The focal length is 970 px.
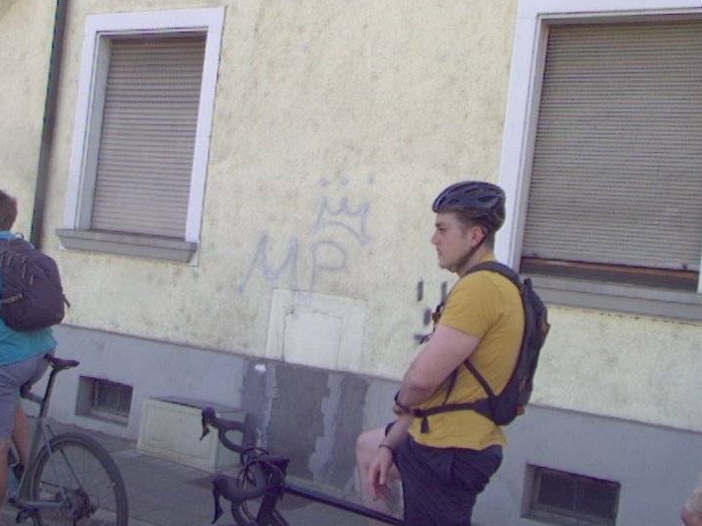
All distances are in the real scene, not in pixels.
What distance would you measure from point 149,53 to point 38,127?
132 cm

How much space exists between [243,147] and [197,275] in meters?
1.08

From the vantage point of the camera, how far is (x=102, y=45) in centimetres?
874

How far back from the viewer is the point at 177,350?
8.01m

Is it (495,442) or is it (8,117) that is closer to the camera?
(495,442)

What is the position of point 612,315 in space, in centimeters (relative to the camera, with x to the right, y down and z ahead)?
(170, 34, 660)

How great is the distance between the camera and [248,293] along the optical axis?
782cm

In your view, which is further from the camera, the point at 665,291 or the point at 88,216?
the point at 88,216

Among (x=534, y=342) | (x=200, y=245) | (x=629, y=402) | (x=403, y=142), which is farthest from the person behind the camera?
(x=200, y=245)

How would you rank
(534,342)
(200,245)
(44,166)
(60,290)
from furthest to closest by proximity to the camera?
(44,166) > (200,245) > (60,290) > (534,342)

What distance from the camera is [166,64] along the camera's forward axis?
8546 millimetres

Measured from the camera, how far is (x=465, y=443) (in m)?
3.25

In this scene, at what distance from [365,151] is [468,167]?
824 mm

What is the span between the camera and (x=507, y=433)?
3470 mm

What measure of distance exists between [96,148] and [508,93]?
3.84 m

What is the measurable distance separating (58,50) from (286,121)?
2498 millimetres

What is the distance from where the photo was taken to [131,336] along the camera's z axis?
828 centimetres

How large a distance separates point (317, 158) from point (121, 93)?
2242mm

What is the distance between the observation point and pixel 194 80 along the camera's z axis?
837 cm

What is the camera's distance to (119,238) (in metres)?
8.25

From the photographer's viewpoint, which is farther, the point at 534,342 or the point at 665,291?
the point at 665,291

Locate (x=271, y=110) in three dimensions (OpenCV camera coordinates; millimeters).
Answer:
(-658, -1181, 7846)

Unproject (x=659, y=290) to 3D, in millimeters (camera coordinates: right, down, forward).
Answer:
(1983, 178, 6584)
